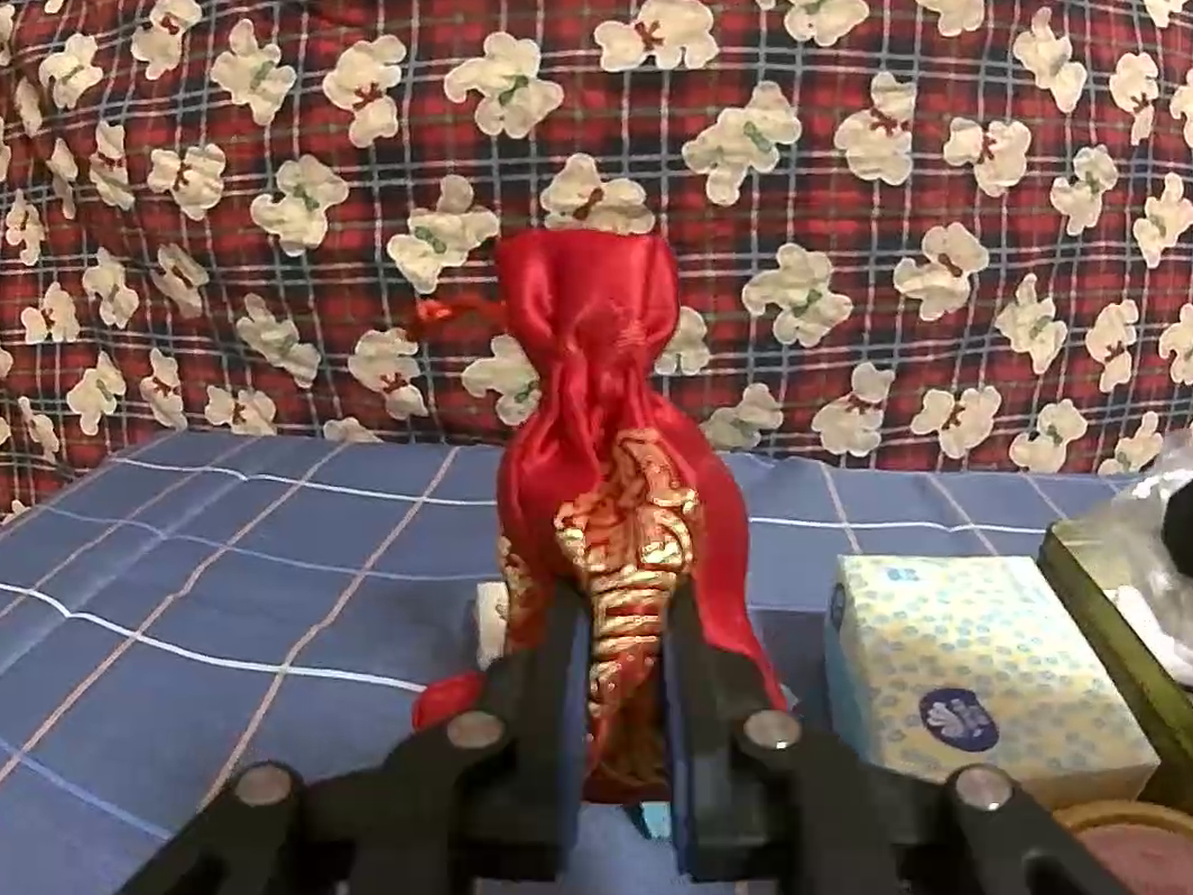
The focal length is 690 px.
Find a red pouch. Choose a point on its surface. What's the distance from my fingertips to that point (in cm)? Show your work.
Where the fingertips would meet: pixel (624, 602), depth ≈ 13.1 cm
Red pouch: pixel (617, 499), depth ≈ 11.5 cm
Forward = object depth − fingertip depth = 11.5 − 13.1 = -1.6 cm
Right of the fingertips ≈ -0.1 cm
Down from the fingertips ≈ -2.2 cm
Total distance = √(forward² + right² + down²) = √((-1.6)² + (-0.1)² + (-2.2)²) = 2.7 cm
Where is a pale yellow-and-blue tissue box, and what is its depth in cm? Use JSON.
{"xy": [953, 662], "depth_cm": 19.2}
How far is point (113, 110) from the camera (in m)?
0.389
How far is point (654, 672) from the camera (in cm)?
10.2
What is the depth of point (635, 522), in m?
0.111
